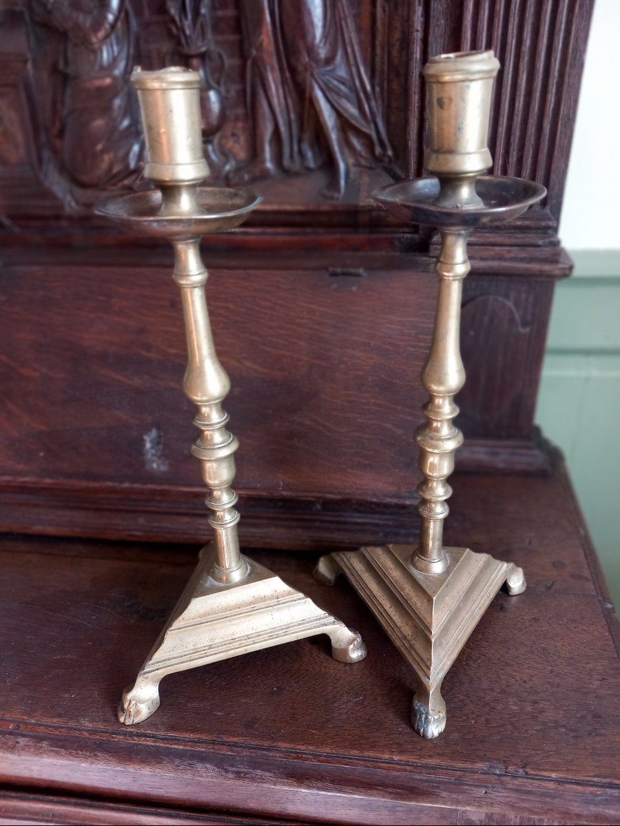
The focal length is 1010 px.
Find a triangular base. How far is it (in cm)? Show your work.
Pixel: (230, 629)
Edges: (123, 694), (311, 602)
Size in the image = sqrt((311 - 123)**2 + (694 - 602)**2) = 209 px
Physical size ~ 9.9 cm
Distance = focal length * physical size / size in the image = 1010 * 9.9 / 209 = 47.8 cm
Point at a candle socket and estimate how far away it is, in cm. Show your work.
Pixel: (459, 124)
Edges: (455, 206), (462, 53)
Size in the image = sqrt((462 - 455)**2 + (206 - 53)**2) = 153 px
Physical size ~ 6.1 cm
Distance = focal length * physical size / size in the image = 1010 * 6.1 / 153 = 40.3 cm
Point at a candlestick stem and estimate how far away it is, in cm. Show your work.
Pixel: (210, 410)
Edges: (185, 239), (232, 579)
Size in the image = sqrt((232 - 185)**2 + (579 - 239)**2) = 343 px
Physical size ~ 15.5 cm
Distance = focal length * physical size / size in the image = 1010 * 15.5 / 343 = 45.6 cm
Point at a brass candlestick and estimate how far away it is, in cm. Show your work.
Pixel: (435, 571)
Edges: (420, 730), (464, 56)
Size in the image = sqrt((464 - 420)**2 + (730 - 56)**2) = 675 px
Physical size ~ 30.5 cm
Distance = focal length * physical size / size in the image = 1010 * 30.5 / 675 = 45.6 cm
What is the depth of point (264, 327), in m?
0.532
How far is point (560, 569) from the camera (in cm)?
54.8
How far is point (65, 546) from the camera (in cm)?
58.4
